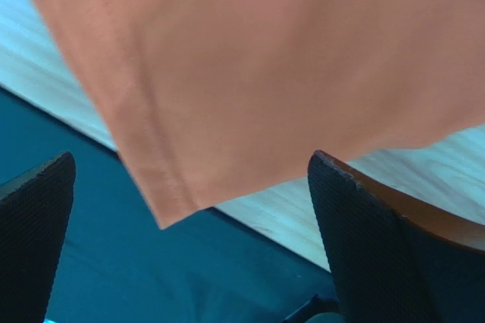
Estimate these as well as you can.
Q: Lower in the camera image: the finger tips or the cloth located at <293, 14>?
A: the finger tips
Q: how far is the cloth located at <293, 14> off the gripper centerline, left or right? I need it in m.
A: right 0.036
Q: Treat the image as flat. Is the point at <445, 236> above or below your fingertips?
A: below
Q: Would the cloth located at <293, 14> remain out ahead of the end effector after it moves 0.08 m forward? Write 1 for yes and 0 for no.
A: 0
